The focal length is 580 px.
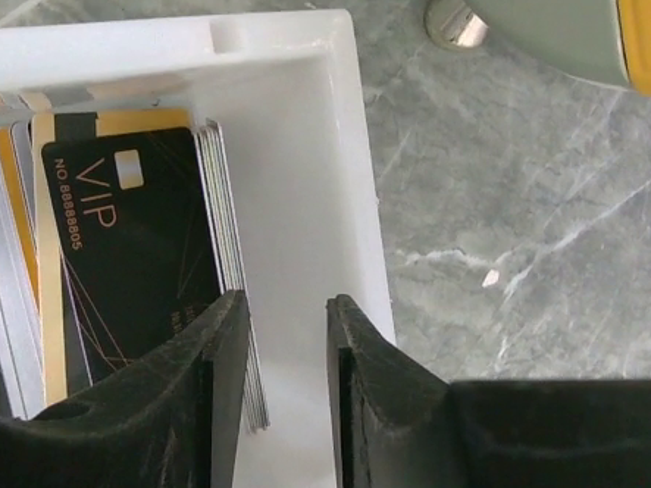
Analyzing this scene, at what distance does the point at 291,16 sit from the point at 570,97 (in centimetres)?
20.6

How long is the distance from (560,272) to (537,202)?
0.04 metres

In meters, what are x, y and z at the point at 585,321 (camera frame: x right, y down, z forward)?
(0.140, 0.041, 0.314)

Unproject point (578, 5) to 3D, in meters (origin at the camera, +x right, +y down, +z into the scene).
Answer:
(0.071, -0.067, 0.162)

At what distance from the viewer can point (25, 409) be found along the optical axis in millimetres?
156

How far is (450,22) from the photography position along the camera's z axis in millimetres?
228

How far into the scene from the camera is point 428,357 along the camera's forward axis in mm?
263

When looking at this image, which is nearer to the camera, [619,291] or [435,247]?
[435,247]

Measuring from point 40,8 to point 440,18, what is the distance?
14.6 centimetres

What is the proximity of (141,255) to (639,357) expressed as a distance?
0.30m

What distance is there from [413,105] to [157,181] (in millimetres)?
121

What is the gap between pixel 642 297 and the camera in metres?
0.34

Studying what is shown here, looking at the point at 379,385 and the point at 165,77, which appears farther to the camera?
the point at 165,77

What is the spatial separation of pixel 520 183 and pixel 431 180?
0.06m

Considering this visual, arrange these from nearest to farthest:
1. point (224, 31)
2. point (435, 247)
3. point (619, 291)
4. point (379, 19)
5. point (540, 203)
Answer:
point (224, 31), point (379, 19), point (435, 247), point (540, 203), point (619, 291)

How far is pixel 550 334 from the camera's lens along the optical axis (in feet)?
0.99

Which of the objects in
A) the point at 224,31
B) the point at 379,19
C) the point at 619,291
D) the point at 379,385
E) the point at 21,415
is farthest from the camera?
the point at 619,291

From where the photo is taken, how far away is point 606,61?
0.529ft

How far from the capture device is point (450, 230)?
260 millimetres

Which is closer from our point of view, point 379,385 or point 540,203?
point 379,385

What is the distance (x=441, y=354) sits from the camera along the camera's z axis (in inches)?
10.50

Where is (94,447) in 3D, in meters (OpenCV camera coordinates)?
(-0.019, 0.017, 0.048)

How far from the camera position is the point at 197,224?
17.5 cm
